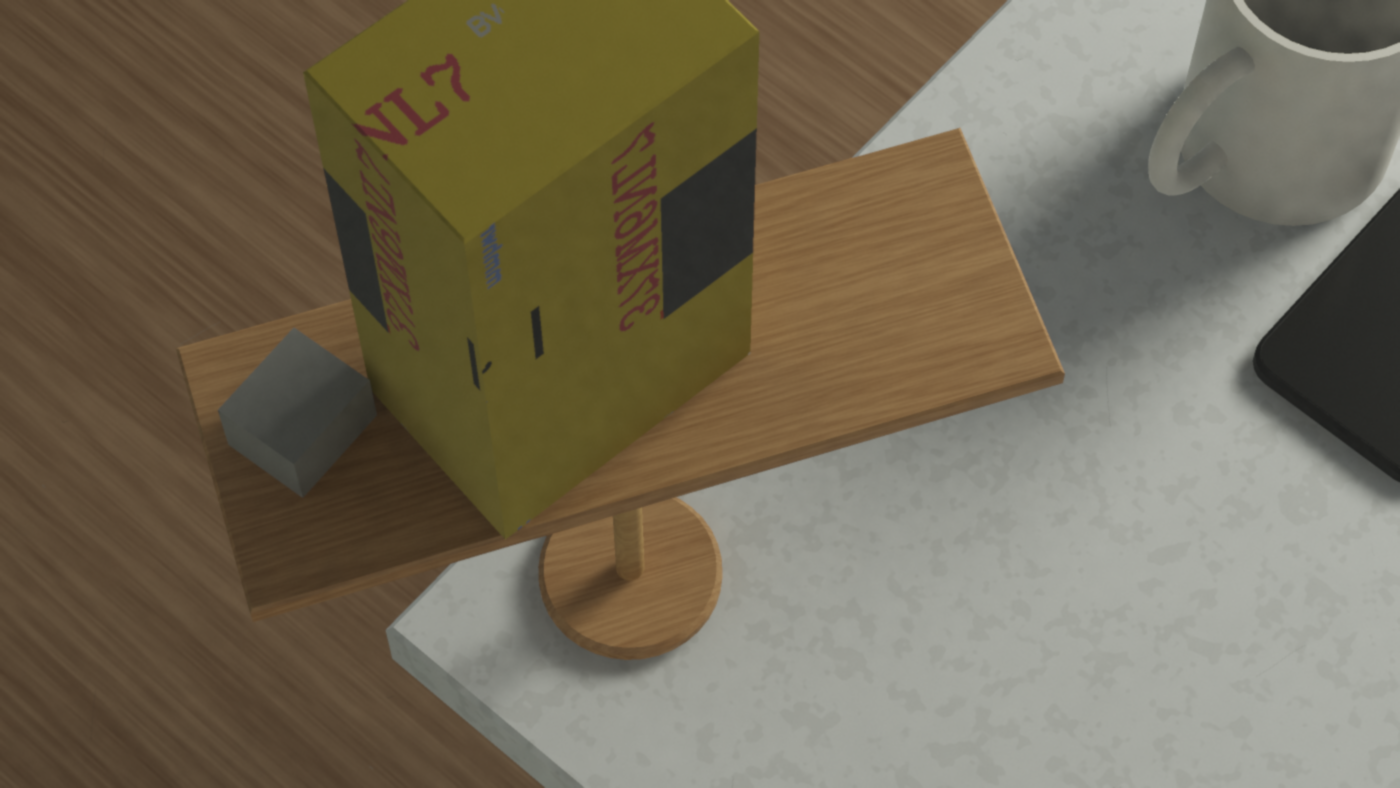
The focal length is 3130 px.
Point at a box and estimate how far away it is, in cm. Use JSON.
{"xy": [542, 225], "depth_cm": 76.5}
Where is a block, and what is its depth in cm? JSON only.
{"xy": [298, 412], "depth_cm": 89.0}
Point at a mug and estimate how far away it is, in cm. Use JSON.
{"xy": [1285, 108], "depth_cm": 106.3}
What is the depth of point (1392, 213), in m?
1.12
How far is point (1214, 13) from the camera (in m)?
1.06
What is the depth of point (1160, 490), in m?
1.08
